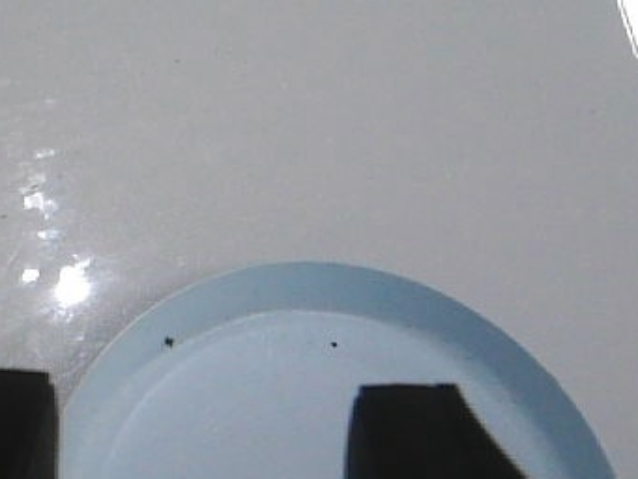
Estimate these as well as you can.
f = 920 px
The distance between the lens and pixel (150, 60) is 0.40 m.
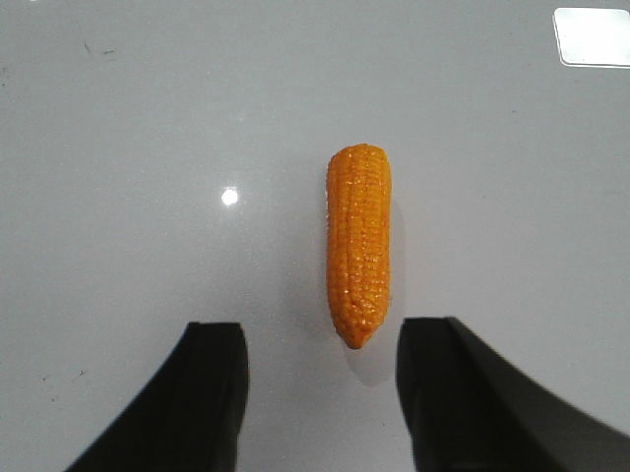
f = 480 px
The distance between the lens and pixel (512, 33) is 0.43 m.
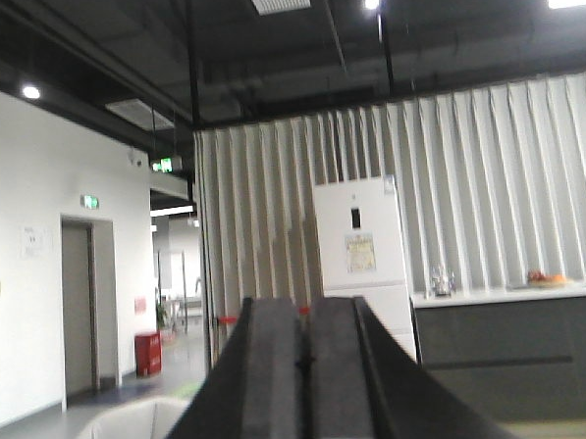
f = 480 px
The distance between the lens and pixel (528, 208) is 3.74 m.
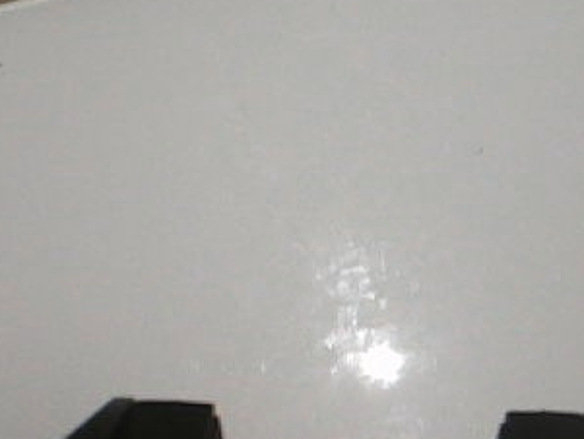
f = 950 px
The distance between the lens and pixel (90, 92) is 0.71 m.
